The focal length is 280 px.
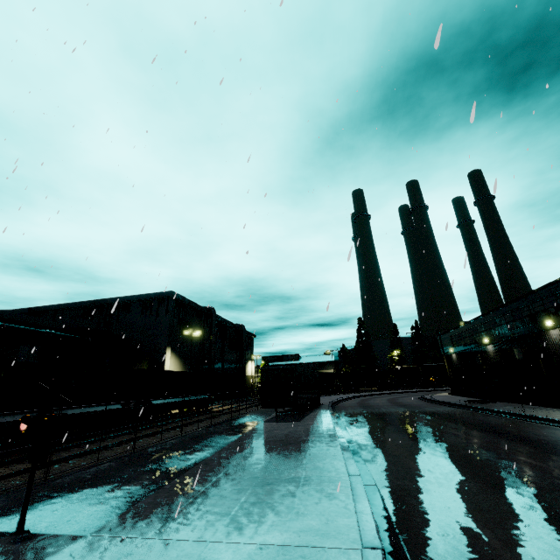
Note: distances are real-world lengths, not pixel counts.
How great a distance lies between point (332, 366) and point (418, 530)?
219 ft

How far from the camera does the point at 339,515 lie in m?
5.49

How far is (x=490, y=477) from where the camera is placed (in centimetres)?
789

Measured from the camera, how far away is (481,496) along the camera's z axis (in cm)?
668

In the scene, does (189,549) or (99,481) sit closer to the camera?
(189,549)

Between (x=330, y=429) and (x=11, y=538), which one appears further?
(x=330, y=429)

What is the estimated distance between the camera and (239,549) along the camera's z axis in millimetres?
4535

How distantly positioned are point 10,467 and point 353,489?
1261 centimetres

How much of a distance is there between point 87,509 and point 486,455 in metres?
12.7

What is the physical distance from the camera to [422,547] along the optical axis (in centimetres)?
481

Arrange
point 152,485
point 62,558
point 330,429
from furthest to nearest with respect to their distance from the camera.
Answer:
1. point 330,429
2. point 152,485
3. point 62,558

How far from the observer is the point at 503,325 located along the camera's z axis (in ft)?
81.1

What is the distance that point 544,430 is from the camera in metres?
13.8

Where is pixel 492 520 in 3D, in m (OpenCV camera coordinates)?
(4.23, 4.79, 5.58)

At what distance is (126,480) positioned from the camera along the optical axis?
921 cm

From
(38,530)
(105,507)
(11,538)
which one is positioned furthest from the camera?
(105,507)

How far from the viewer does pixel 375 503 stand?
6422mm

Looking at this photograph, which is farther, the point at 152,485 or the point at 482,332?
the point at 482,332

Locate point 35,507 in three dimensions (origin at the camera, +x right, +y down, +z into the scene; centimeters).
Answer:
(-635, 590, 727)

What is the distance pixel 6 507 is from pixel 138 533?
506 centimetres

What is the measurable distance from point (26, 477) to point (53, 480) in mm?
834

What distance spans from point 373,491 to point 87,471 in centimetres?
999

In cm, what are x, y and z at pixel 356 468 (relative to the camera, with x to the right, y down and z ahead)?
(227, 559, 830)
